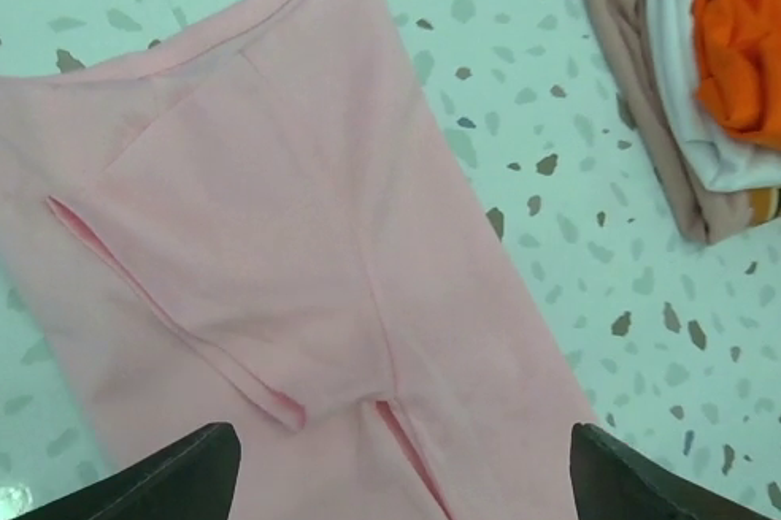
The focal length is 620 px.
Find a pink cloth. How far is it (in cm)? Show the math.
Location: (292, 273)
Opposite edges: (115, 458), (508, 264)
Size in pixels = √((508 − 115)² + (458 − 264)²) = 438 px
Real size ≈ 21.9 cm
Distance = focal length × real size / size in pixels = 620 × 21.9 / 438 = 31.0 cm
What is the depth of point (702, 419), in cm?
39.0
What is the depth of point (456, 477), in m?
0.319
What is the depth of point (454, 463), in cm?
32.0
